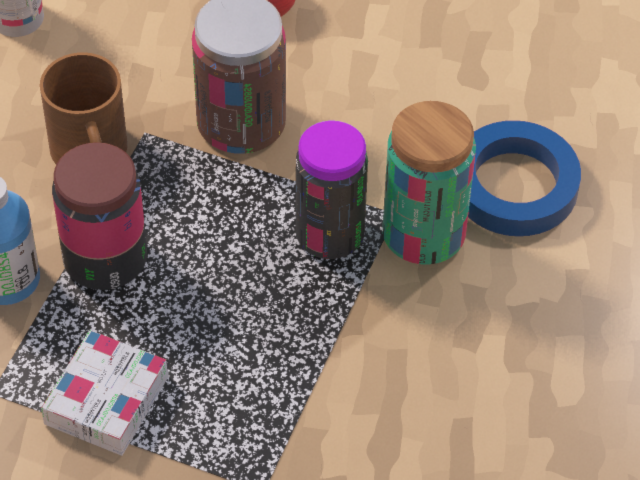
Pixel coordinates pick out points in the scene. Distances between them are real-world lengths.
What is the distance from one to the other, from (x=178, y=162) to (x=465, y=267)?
0.284 metres

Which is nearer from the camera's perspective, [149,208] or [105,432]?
[105,432]

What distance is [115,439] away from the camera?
5.374 ft

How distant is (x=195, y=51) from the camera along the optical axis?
5.798 feet

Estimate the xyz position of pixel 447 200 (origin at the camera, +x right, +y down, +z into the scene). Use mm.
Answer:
(108, -34, 1698)

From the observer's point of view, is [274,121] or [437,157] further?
[274,121]

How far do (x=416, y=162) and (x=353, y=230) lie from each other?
0.377ft

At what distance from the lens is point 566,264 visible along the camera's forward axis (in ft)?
5.838

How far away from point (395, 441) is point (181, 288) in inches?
9.45

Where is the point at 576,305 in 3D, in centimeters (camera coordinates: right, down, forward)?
(22.5, 5.7, 175.3)

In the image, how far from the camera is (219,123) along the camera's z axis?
5.952ft

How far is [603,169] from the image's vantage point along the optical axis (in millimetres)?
1844

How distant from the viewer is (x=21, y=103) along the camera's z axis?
1883 millimetres

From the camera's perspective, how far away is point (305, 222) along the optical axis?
68.64 inches

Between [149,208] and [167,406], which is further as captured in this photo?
[149,208]

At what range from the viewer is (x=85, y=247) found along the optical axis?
5.578 ft

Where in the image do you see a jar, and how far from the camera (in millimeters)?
(428, 182), 1674 millimeters

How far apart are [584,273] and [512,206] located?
87mm
